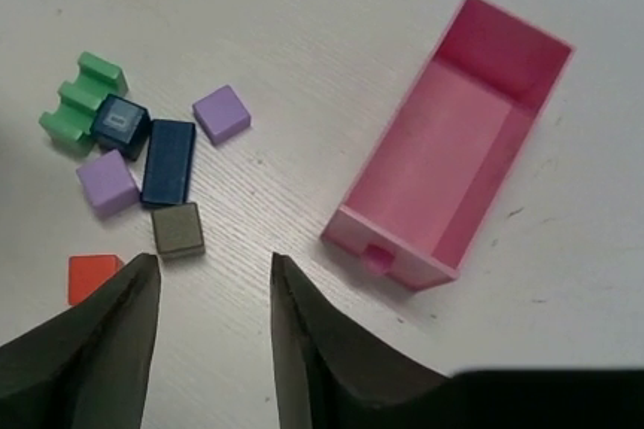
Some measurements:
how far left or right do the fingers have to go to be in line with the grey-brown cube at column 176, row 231 0.033 m to the left
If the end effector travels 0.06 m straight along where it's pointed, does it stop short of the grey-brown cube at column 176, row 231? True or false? True
